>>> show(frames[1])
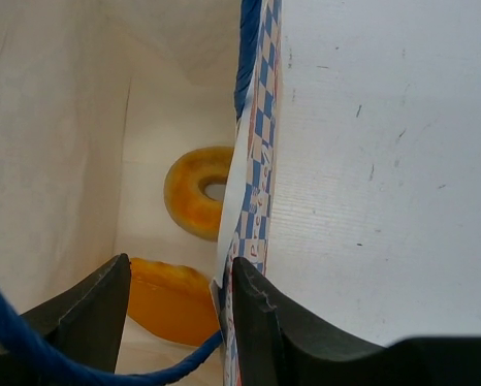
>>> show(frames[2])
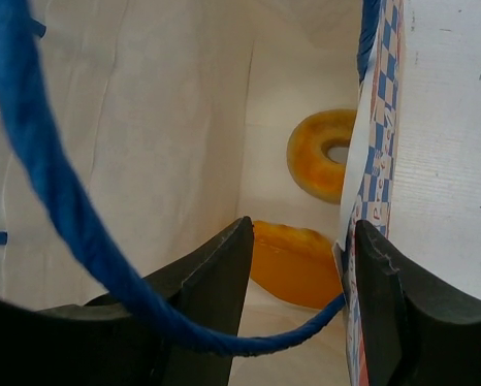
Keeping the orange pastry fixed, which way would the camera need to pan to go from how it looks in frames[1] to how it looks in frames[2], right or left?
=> Left.
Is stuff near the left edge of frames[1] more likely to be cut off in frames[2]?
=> No.
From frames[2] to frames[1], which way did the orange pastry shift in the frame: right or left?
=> Left.
